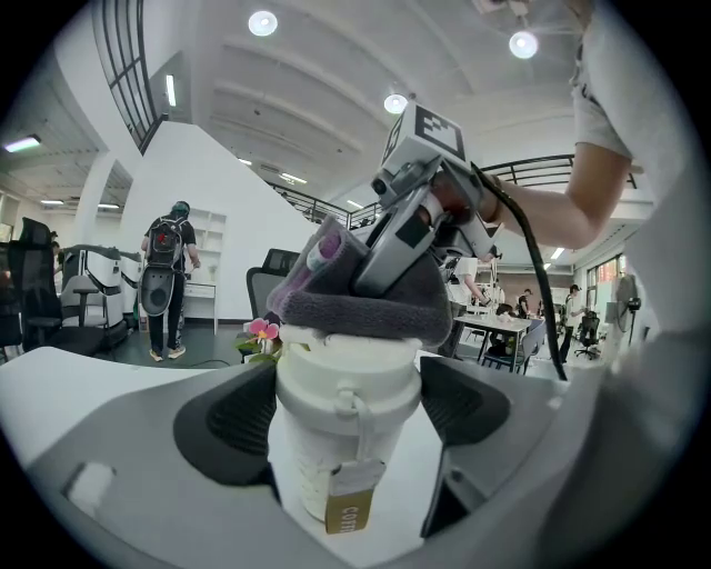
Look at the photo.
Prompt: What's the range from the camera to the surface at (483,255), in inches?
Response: 5.9 inches

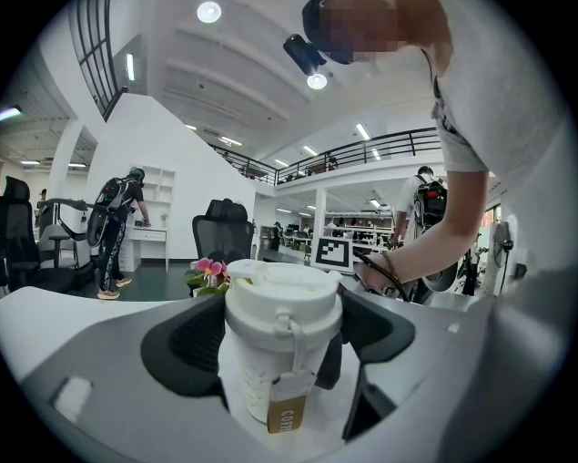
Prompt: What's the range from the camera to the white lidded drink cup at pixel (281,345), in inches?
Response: 2.2 inches

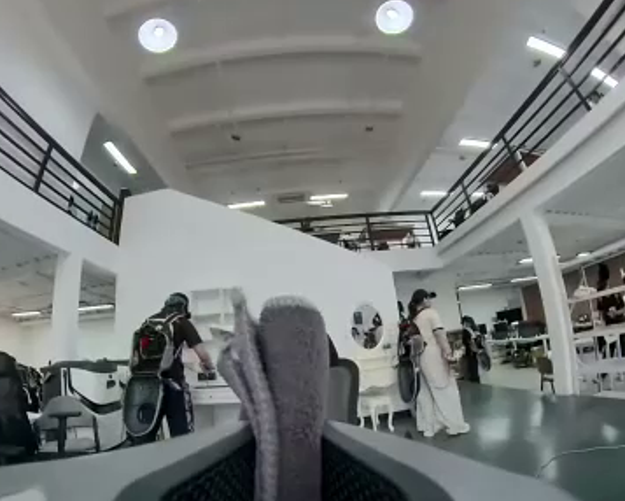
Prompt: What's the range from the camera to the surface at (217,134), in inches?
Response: 242.2 inches

